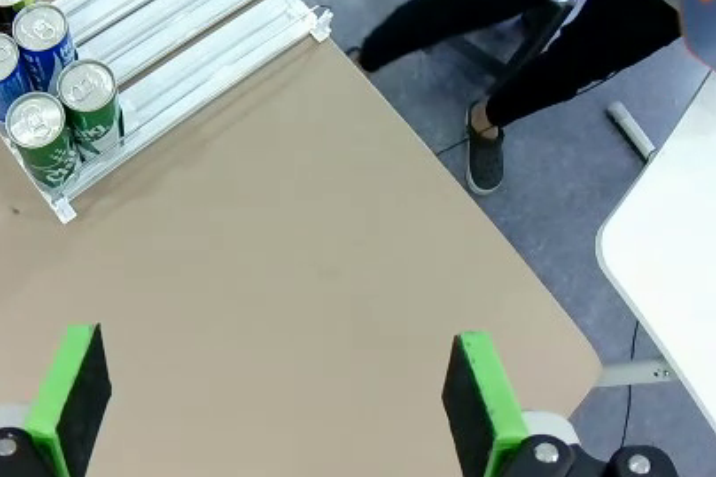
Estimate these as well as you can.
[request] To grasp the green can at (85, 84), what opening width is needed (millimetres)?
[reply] Just about 47 mm.
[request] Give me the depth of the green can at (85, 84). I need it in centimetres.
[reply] I'd say 53.7 cm.
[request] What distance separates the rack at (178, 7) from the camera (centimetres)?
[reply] Its depth is about 72.8 cm.
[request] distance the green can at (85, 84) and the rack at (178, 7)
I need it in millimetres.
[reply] Somewhere around 229 mm.
